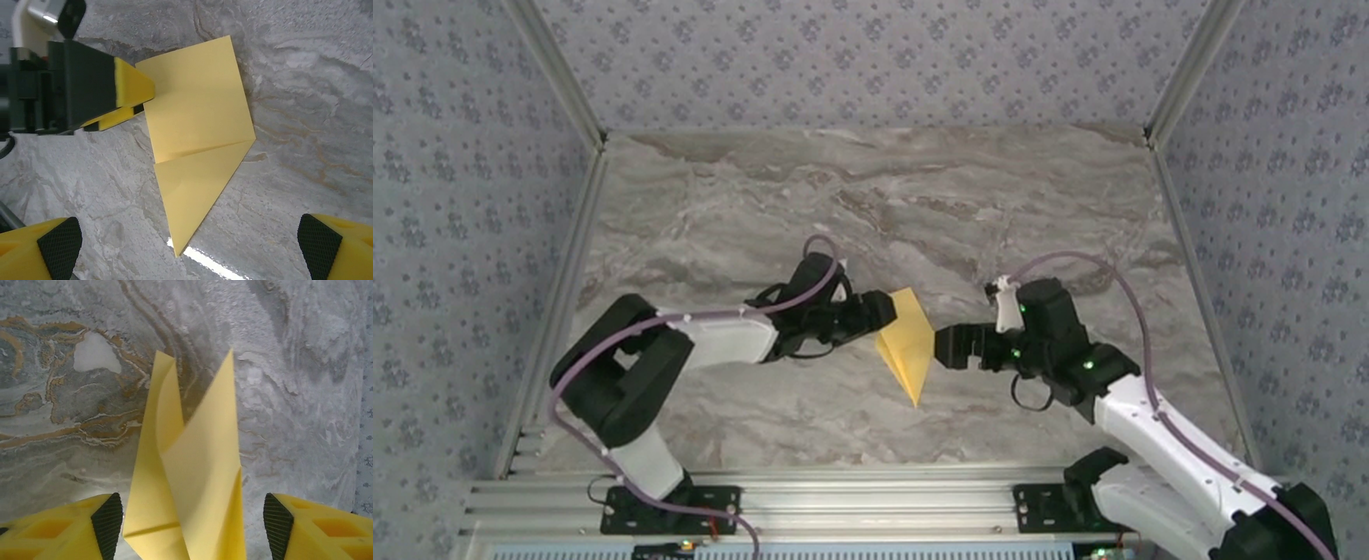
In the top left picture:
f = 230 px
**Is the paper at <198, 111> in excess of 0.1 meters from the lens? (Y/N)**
Y.

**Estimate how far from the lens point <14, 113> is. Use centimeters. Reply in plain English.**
From the lens, point <14, 113> is about 15.0 centimeters away.

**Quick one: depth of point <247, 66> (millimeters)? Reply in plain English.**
Measured from the camera, point <247, 66> is 216 millimeters away.

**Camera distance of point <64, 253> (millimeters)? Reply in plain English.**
Measured from the camera, point <64, 253> is 83 millimeters away.

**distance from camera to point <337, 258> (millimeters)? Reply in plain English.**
The camera sees point <337, 258> at a depth of 71 millimeters.

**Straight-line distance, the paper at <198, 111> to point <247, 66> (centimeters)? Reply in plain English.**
The straight-line distance between the paper at <198, 111> and point <247, 66> is 6.4 centimeters.

